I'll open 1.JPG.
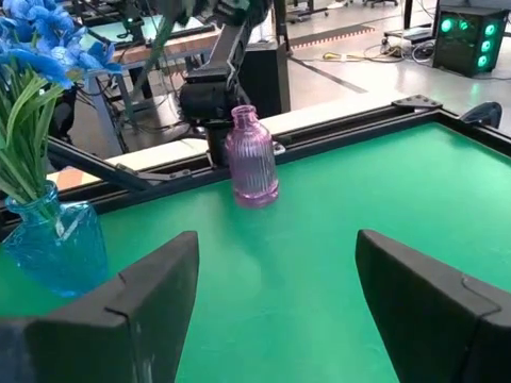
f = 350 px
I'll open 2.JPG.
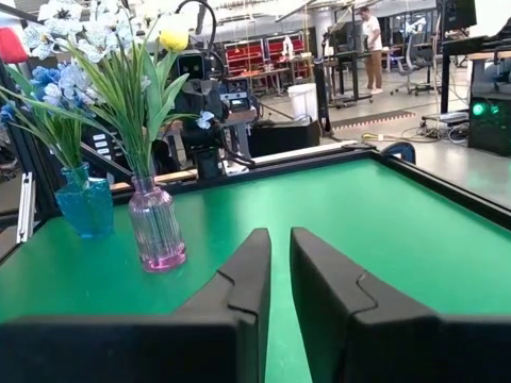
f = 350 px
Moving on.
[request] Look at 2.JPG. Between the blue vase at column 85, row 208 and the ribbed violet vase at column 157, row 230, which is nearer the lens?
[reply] the ribbed violet vase
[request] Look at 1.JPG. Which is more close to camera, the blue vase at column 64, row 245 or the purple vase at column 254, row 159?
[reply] the blue vase
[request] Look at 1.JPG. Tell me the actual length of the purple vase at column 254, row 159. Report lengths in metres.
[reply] 0.132 meters
